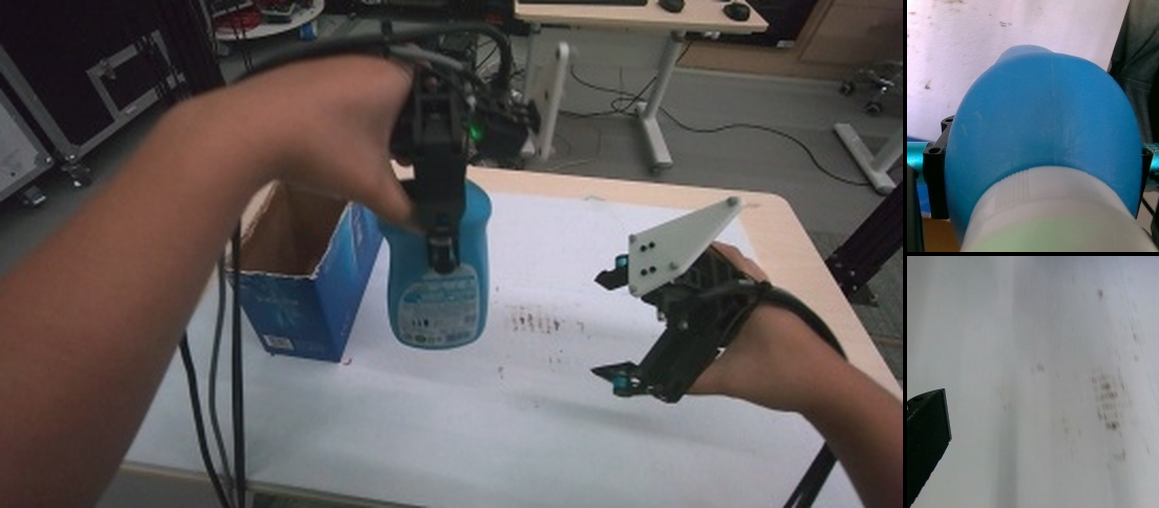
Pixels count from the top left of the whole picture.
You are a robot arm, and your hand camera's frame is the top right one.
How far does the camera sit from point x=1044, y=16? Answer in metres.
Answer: The camera is 0.319 metres from point x=1044, y=16.
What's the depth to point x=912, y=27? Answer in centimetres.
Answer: It's about 30.2 centimetres away.
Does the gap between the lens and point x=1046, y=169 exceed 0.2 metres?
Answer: Nope
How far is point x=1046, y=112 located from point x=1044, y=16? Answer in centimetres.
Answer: Close to 28.7 centimetres.
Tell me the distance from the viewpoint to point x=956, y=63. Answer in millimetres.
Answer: About 323 millimetres from the camera.
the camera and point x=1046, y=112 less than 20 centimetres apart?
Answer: Yep
